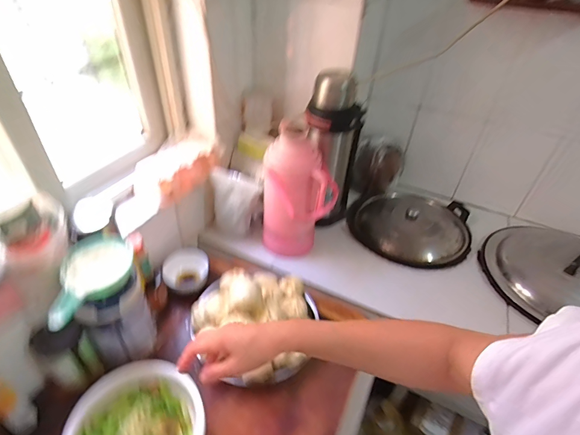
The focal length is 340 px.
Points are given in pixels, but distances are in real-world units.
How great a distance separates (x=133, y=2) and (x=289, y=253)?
2.354 feet

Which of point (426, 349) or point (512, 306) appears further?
point (512, 306)

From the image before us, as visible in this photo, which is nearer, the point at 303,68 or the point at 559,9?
the point at 559,9

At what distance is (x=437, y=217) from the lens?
113.6 centimetres

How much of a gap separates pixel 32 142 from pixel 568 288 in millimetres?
1276

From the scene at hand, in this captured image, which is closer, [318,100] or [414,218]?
[318,100]

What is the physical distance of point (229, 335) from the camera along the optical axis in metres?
0.430

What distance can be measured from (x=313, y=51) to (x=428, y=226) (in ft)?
2.067

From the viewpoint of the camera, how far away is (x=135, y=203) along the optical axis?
0.858m

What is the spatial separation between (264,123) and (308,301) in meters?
0.556

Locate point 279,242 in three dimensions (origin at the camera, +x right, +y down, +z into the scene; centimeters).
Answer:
(-2.9, 7.0, 96.1)

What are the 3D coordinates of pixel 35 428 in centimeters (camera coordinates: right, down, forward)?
(-45.9, 37.9, 60.4)

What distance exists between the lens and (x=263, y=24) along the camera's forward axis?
3.118 feet

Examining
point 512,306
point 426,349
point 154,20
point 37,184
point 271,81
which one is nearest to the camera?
point 426,349

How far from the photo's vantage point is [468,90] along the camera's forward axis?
109.5cm

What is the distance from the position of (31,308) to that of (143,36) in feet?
2.125

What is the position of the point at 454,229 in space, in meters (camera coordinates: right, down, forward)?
(0.517, 0.037, 1.104)

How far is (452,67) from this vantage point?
107.1 centimetres

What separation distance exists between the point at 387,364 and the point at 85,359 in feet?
1.899

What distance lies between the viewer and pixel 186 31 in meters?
0.808

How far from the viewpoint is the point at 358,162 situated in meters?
1.165

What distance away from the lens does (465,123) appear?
117.9cm

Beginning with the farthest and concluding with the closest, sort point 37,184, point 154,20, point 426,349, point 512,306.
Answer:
point 512,306 → point 154,20 → point 37,184 → point 426,349
